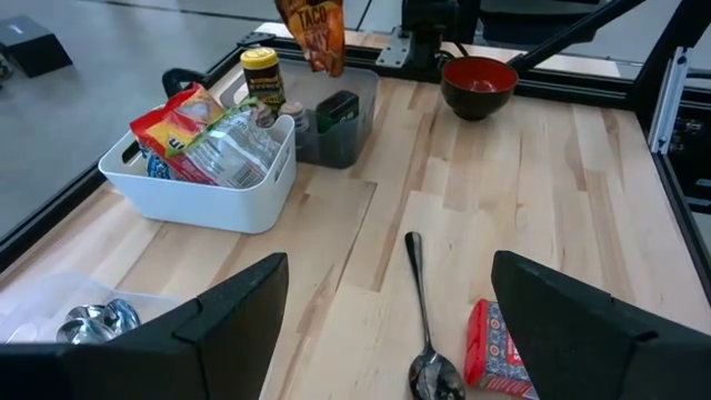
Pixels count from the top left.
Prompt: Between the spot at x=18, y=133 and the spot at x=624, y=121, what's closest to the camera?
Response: The spot at x=624, y=121

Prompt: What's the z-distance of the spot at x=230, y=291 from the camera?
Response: ~7.8 cm

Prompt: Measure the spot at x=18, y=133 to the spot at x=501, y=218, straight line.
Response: ~281.6 cm

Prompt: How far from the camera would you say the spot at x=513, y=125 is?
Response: ~57.2 cm

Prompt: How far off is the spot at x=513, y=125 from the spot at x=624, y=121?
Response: ~18.2 cm

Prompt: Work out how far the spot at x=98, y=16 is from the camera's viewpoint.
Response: ~329.9 cm

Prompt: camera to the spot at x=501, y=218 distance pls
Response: ~44.0 cm

